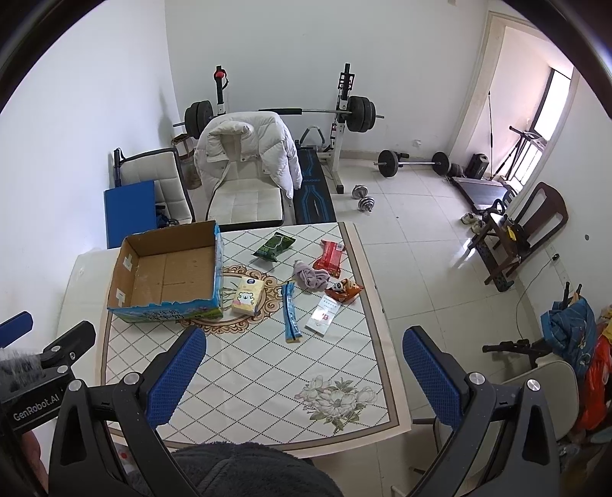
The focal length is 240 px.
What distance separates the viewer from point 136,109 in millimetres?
1037

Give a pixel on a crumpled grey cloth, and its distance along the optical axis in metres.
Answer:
(311, 275), 0.639 metres

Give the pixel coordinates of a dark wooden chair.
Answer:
[516, 237]

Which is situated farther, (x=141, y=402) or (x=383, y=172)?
(x=383, y=172)

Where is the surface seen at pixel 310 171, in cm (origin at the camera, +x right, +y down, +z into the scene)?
(3.4, -63.9, 188.3)

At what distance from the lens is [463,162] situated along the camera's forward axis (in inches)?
94.80

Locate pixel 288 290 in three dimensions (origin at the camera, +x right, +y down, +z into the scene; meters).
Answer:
(-0.047, 0.112, 0.627)

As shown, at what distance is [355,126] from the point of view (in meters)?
1.717

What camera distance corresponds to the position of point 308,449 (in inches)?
15.38

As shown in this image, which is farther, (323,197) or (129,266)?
(323,197)

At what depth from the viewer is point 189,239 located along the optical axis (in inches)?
26.31

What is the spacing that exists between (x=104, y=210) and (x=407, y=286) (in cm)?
188.3

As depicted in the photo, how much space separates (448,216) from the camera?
197.8 centimetres

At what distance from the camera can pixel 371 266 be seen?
156.7cm

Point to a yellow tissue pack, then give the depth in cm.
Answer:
[247,296], 58.2 cm

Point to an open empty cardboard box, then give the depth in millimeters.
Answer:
(167, 271), 645 millimeters

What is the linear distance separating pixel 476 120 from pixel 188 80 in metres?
3.049

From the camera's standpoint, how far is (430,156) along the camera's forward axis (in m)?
2.456

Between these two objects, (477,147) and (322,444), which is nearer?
(322,444)

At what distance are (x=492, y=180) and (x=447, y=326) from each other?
2622 millimetres

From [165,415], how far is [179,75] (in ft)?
7.790
